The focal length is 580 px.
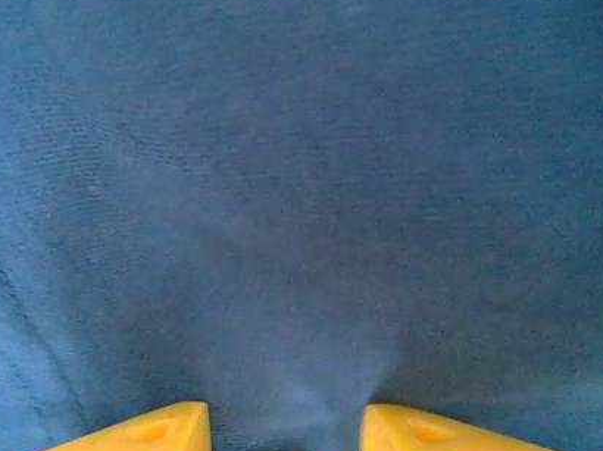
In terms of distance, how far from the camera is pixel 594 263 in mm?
77

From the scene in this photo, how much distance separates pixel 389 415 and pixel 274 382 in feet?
0.060

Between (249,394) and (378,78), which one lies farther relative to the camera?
(249,394)

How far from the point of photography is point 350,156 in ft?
0.245

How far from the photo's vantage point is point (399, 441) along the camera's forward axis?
76 millimetres

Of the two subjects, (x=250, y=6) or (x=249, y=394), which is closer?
(x=250, y=6)

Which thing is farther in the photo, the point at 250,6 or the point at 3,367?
the point at 3,367

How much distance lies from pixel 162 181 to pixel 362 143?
0.089ft

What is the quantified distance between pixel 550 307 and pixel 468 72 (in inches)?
1.35

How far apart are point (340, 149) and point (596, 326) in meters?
0.043

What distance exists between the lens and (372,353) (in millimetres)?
86

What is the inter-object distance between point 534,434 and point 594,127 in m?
0.049

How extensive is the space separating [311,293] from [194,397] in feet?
0.091

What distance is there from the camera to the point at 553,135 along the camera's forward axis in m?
0.071

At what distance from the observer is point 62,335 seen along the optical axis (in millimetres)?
89

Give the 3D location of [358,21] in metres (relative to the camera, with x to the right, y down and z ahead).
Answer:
(0.007, -0.024, 0.068)

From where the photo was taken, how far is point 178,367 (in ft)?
0.296

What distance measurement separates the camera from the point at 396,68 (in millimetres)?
70

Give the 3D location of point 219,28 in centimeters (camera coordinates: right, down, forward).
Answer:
(-1.0, -2.4, 7.0)

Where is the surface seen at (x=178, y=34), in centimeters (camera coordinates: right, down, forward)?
(-1.5, -2.4, 7.1)

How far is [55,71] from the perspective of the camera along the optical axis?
0.244 ft
